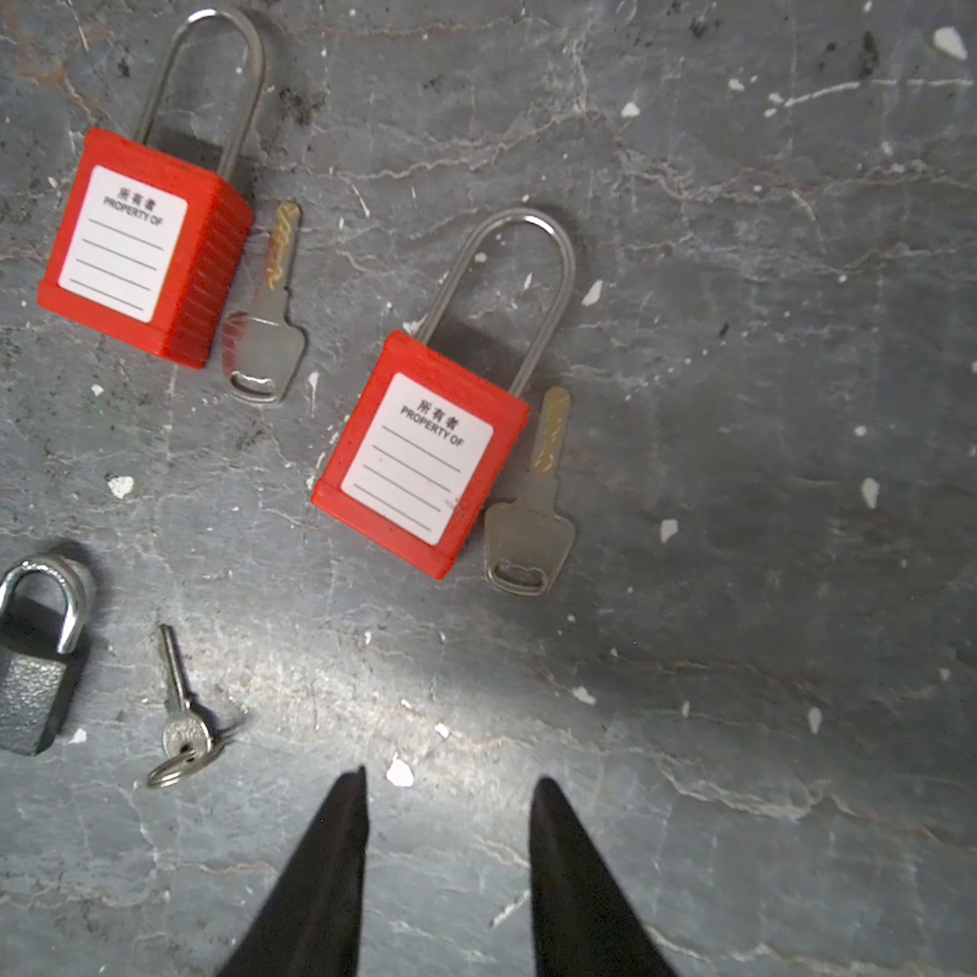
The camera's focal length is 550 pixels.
- If the screen darkens row by row starting at the bottom, which of the small key at (x=178, y=719) or the flat key at (x=266, y=330) goes dark first?
- The small key.
- In an unmirrored copy of the camera image, which side of the flat key at (x=266, y=330) would the black padlock at (x=18, y=668) appear on: right or left?
- Left.
- Going by the picture, should the flat key at (x=266, y=330) be shifted left or right to make it more off-centre?
- Left.
- Which way, left or right, should the view swing so the shot moves off the small key at (x=178, y=719) and onto the black padlock at (x=18, y=668)?
- Left.
